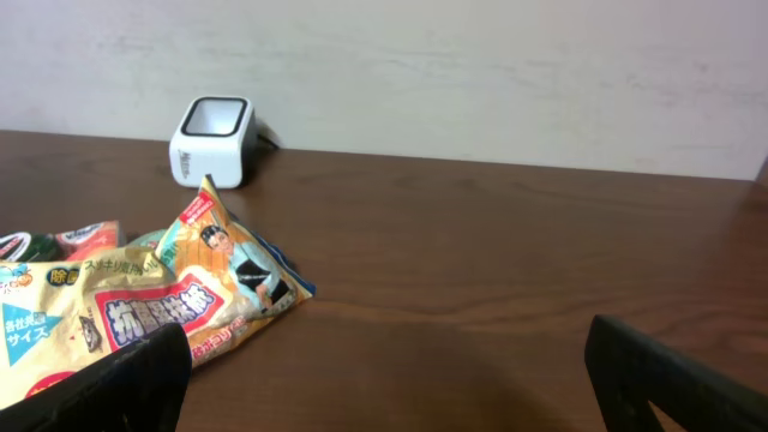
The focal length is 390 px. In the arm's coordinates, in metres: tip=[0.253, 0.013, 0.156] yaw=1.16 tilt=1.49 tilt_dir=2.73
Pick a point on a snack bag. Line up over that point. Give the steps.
Snack bag: pixel (214, 282)
Spot straight below the gripper: below the image
Error right in the image ≈ -0.117 m
Error up in the image ≈ 0.154 m
Image right, in the arm's axes = (cos(yaw), sin(yaw)) = (cos(1.16), sin(1.16)) = (0.399, 0.917)
Image up, in the arm's axes = (-sin(yaw), cos(yaw)) = (-0.917, 0.399)
Move = error right × image right + error up × image up = -0.117 × (0.399, 0.917) + 0.154 × (-0.917, 0.399) = (-0.188, -0.046) m
New position = tip + move = (0.253, 0.013) + (-0.188, -0.046) = (0.065, -0.033) m
Length of the move = √((-0.188)² + (-0.046)²) = 0.194 m
Lined up before moving (within 0.02 m)? 0.194 ≥ 0.02, so no
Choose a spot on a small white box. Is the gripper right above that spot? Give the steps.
Small white box: pixel (211, 145)
Spot straight below the gripper: below the image
Error right in the image ≈ -0.201 m
Error up in the image ≈ 0.377 m
Image right, in the arm's axes = (cos(yaw), sin(yaw)) = (cos(1.16), sin(1.16)) = (0.399, 0.917)
Image up, in the arm's axes = (-sin(yaw), cos(yaw)) = (-0.917, 0.399)
Move = error right × image right + error up × image up = -0.201 × (0.399, 0.917) + 0.377 × (-0.917, 0.399) = (-0.426, -0.034) m
New position = tip + move = (0.253, 0.013) + (-0.426, -0.034) = (-0.173, -0.021) m
Length of the move = √((-0.426)² + (-0.034)²) = 0.427 m
Lined up (within 0.02 m)? 0.427 ≥ 0.02, so no
